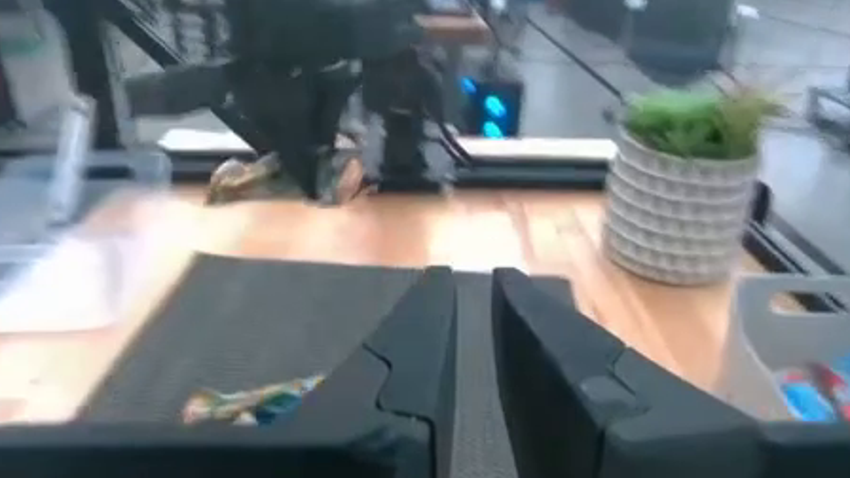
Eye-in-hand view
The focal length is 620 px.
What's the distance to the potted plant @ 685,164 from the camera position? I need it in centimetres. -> 52.4
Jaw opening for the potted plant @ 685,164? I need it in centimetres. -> 12.0
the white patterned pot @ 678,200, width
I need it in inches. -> 4.9
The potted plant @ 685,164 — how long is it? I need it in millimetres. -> 177
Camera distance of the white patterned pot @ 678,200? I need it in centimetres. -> 53.9
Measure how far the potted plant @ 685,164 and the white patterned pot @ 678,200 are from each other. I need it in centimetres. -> 3.4
